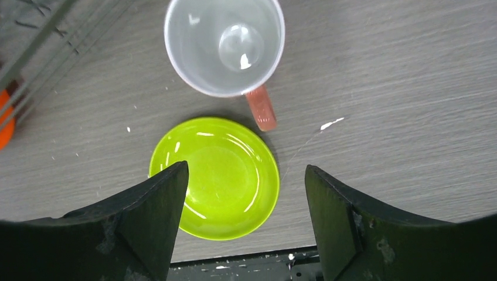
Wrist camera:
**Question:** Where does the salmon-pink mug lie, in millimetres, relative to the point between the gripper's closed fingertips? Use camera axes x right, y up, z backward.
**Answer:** (-23, 118, -112)

